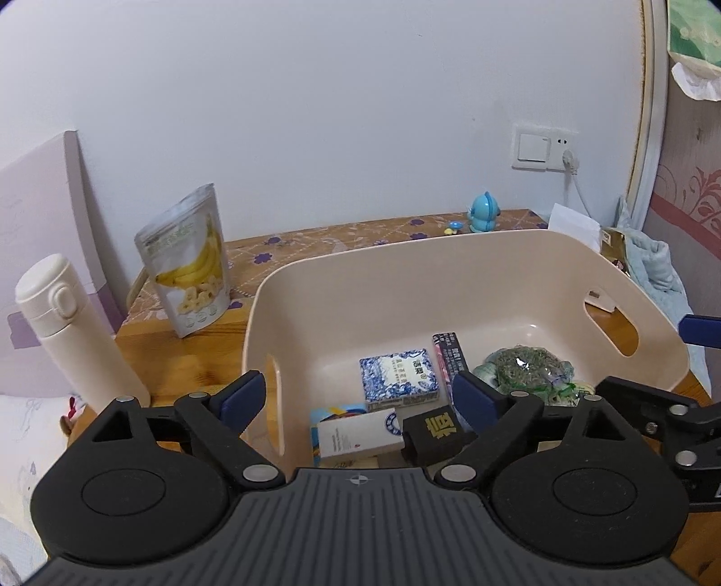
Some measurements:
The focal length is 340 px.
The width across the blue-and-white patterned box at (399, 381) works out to 0.064m.
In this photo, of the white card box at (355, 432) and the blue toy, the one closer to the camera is the white card box.
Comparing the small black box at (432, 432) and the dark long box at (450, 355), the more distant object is the dark long box.
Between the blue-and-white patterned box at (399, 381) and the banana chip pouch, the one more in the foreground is the blue-and-white patterned box.
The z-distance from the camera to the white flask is 0.199m.
